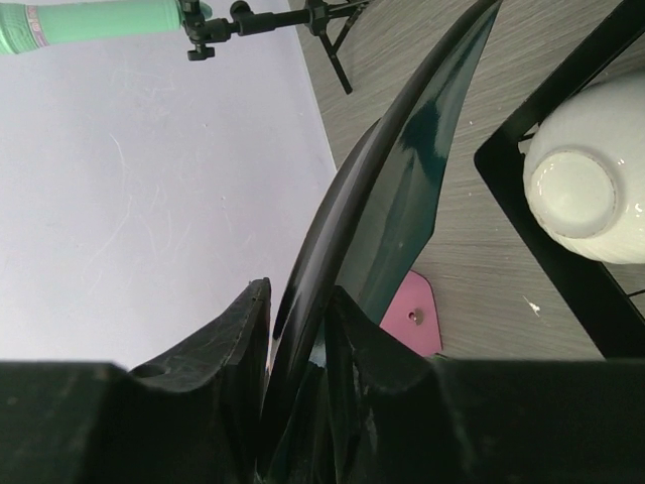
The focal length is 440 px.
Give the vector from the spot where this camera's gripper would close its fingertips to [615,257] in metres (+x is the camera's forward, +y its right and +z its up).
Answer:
(0.119, 0.186, 0.008)

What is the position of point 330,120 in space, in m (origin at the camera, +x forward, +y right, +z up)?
(0.657, 0.011, 0.183)

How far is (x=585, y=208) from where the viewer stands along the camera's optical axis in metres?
0.253

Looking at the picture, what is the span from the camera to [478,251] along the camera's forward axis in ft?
1.553

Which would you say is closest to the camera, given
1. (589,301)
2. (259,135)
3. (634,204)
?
(634,204)

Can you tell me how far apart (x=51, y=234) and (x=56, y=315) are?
0.115 meters

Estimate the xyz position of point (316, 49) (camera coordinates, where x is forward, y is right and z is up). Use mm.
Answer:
(627, -9, 277)

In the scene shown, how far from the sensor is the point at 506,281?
45.2cm

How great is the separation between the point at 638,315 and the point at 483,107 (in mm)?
213

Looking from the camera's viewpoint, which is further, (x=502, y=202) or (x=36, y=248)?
(x=36, y=248)

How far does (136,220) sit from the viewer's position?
64.3 cm

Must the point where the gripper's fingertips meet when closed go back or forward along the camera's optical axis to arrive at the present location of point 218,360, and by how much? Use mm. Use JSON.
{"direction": "back", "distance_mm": 68}

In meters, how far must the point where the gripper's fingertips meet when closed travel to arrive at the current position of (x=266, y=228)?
0.590

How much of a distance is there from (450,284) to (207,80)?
0.482m

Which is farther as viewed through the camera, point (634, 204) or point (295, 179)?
point (295, 179)

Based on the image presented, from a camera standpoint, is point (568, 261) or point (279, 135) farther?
point (279, 135)

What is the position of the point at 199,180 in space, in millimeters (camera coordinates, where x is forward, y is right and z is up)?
(682, -196, 96)

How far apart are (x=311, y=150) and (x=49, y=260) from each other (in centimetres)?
44.3

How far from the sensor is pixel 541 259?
31.5 centimetres

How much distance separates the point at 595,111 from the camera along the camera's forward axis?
0.248m

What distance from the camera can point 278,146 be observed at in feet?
2.420

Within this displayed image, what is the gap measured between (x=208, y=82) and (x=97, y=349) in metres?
0.442

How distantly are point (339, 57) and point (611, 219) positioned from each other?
43.4 centimetres

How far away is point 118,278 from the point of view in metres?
0.634

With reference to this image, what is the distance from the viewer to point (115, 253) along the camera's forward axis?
0.632m

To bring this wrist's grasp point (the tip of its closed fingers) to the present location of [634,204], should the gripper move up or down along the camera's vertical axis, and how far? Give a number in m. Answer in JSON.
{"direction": "up", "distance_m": 0.037}

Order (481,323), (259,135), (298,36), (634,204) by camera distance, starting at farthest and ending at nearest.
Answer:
1. (259,135)
2. (298,36)
3. (481,323)
4. (634,204)
